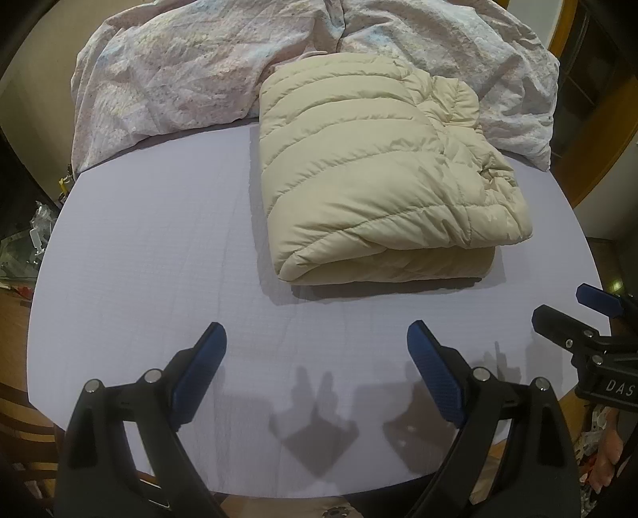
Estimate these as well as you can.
Of the spot at pixel (308, 113) and the beige puffer jacket located at (371, 191), the one nearer the lens is the beige puffer jacket located at (371, 191).
Of the lilac table cover located at (160, 247) and the spot at pixel (408, 451), the one nearer the lens is the spot at pixel (408, 451).
Of the spot at pixel (467, 183) and the spot at pixel (440, 132), the one nearer the lens is the spot at pixel (467, 183).
Of the spot at pixel (247, 242) and the spot at pixel (334, 225), the one nearer the lens is the spot at pixel (334, 225).
